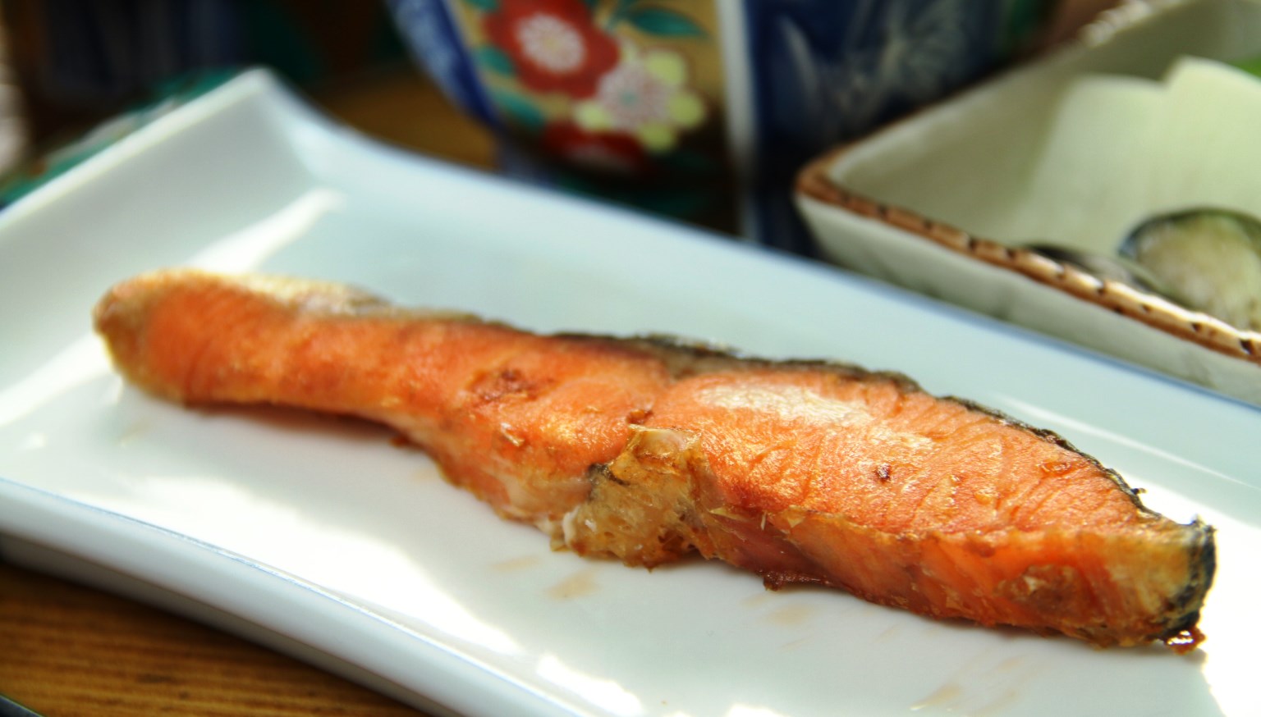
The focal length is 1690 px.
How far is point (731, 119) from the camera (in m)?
0.30
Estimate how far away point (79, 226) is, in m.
0.30
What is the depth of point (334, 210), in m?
0.31
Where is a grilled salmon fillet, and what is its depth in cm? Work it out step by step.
Position in the image: (693, 451)
Edges: (103, 308), (1207, 580)
Size in pixels = √((1207 − 103)² + (580 − 308)²) = 1137 px
Actual size ≈ 15.5 cm
Depth = focal length × actual size ÷ size in pixels = 1690 × 15.5 ÷ 1137 = 23.0 cm
